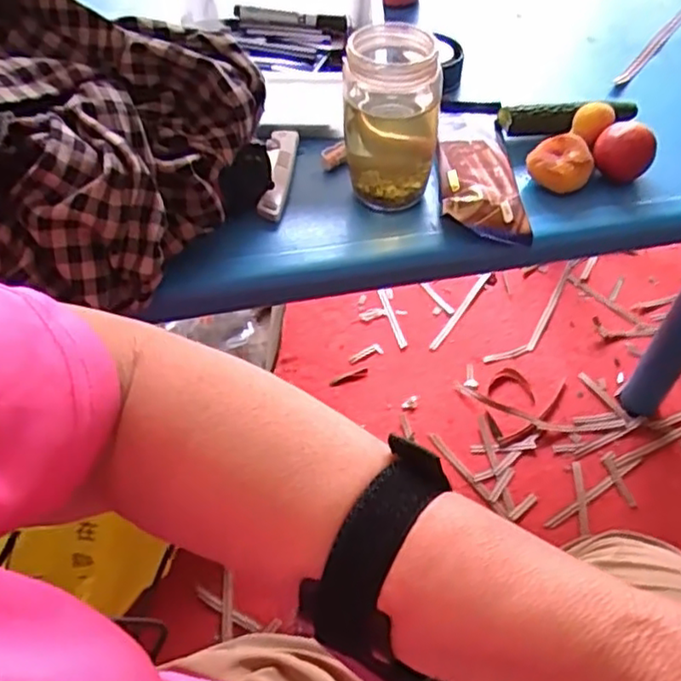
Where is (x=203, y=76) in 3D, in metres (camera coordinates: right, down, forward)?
(-0.101, -0.198, 0.501)

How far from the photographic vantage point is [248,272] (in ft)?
1.752

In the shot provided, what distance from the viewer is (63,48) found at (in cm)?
47.4

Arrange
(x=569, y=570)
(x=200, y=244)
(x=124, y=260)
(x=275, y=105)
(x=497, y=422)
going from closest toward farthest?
(x=569, y=570), (x=124, y=260), (x=200, y=244), (x=275, y=105), (x=497, y=422)

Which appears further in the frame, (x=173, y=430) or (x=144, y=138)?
(x=144, y=138)

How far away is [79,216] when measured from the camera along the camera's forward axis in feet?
1.389

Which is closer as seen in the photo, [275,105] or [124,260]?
[124,260]

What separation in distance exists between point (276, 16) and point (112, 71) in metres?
0.339

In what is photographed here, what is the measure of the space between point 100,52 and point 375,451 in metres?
0.376

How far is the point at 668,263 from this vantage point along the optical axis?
1.187 meters

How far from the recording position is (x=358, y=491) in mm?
240

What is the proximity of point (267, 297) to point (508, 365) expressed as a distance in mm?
629

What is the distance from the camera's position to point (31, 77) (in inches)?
17.66

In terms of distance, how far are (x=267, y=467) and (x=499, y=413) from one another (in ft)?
2.686

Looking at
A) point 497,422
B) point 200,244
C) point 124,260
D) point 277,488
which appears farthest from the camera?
point 497,422

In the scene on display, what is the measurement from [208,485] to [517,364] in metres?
0.892

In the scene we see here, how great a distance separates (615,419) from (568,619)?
2.869ft

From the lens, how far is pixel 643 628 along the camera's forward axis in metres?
0.202

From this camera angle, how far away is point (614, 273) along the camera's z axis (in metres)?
1.174

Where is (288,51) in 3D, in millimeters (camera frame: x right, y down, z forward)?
(-55, -313, 718)

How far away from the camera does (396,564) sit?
0.226m

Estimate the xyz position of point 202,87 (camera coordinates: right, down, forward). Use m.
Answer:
(-0.104, -0.192, 0.507)

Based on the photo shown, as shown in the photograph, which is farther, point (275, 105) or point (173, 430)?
point (275, 105)
